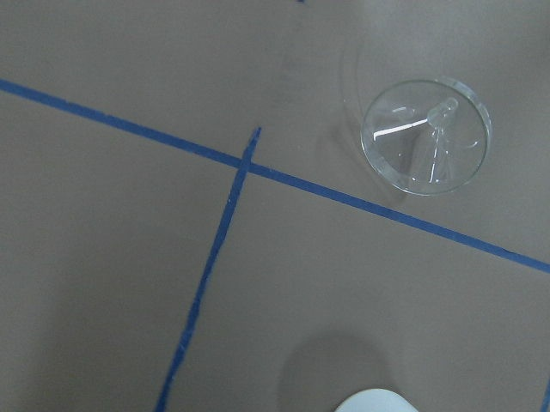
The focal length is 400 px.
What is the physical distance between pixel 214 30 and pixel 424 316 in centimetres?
35.3

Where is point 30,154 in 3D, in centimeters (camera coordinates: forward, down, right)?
(35.1, -4.7, -21.5)

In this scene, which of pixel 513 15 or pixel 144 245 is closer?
pixel 144 245

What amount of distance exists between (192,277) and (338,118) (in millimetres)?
211

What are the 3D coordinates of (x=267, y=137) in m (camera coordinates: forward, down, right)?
(0.387, -0.068, -0.007)

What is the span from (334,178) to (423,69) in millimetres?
152

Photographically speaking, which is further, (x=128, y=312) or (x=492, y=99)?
(x=492, y=99)

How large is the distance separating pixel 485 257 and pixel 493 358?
108mm

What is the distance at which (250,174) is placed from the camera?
0.383m

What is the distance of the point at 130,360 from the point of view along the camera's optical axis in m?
0.359

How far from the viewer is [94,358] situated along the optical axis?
1.161 ft

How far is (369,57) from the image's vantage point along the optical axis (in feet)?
1.337

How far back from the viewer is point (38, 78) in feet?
1.158

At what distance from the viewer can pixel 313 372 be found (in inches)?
15.26

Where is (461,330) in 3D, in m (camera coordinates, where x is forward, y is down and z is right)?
(0.416, 0.128, 0.194)

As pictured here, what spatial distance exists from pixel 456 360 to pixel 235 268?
0.251 m

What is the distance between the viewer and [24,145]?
0.350 meters

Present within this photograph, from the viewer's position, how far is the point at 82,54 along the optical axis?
0.360 meters

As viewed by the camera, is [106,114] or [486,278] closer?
[106,114]

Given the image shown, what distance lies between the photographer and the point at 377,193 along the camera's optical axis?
40.5 centimetres

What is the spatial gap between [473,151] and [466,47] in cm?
11.2
